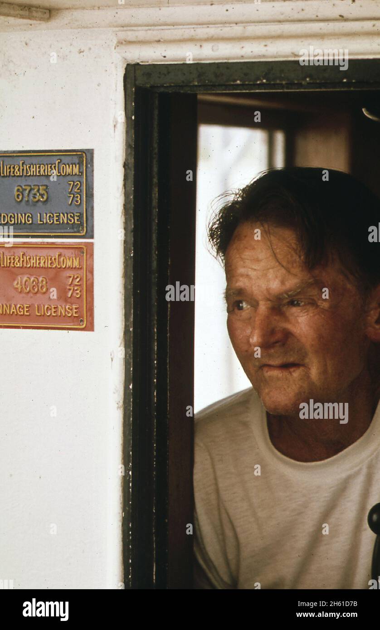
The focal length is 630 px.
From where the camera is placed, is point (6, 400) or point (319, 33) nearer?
point (319, 33)

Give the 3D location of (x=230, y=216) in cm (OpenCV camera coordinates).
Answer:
(14, -34, 218)

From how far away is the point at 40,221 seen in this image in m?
2.06

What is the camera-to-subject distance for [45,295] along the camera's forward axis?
2080mm

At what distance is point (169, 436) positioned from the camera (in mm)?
2121

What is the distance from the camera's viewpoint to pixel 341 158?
225 centimetres

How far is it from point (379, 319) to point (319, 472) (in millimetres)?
555

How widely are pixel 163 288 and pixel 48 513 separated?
837mm

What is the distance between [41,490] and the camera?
6.89 feet

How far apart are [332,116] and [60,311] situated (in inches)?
46.4

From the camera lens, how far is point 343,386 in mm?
2148

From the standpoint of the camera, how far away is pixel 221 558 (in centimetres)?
224

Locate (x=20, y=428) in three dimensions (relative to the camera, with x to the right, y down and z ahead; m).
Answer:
(-0.56, 0.38, 2.11)

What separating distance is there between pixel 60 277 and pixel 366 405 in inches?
43.9

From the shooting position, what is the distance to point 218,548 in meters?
2.24

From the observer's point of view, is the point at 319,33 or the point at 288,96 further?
the point at 288,96

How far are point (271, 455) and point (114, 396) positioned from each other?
0.61 metres

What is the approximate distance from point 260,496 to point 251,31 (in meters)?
1.49

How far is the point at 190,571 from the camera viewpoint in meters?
2.26

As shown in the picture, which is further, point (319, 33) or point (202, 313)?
point (202, 313)
